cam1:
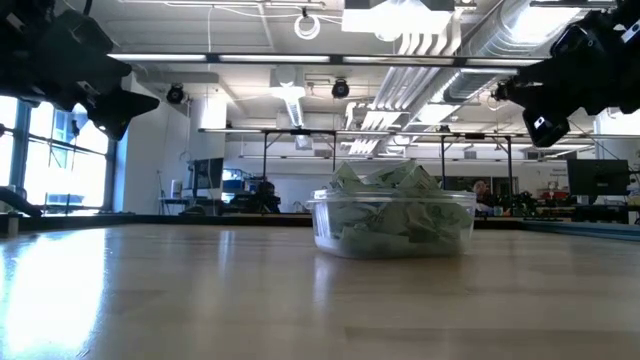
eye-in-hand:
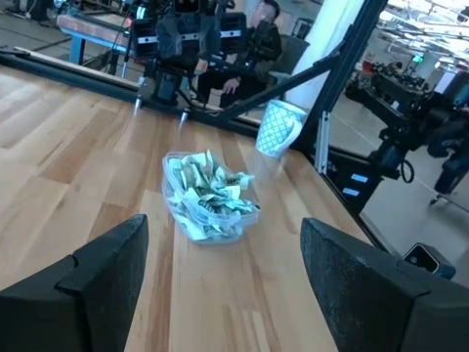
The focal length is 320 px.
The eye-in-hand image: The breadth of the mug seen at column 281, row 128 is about 8.0 centimeters.
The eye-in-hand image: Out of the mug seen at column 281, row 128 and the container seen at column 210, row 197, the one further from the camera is the mug.
